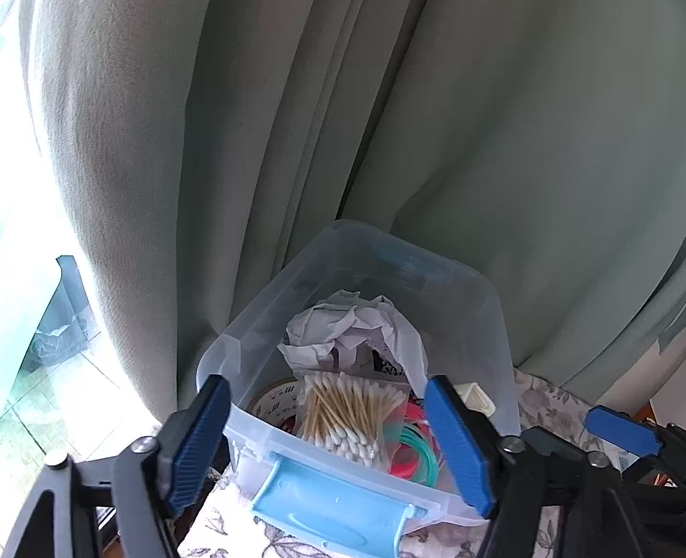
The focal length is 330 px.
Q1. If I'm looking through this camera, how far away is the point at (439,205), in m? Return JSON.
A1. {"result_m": 0.372}

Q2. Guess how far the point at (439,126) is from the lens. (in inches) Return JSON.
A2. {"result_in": 12.5}

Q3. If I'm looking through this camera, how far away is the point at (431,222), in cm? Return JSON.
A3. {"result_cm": 38.6}

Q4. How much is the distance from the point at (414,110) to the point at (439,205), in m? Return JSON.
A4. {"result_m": 0.118}

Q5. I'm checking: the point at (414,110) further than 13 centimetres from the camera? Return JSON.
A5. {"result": true}

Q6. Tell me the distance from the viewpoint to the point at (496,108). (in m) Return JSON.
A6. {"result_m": 0.291}

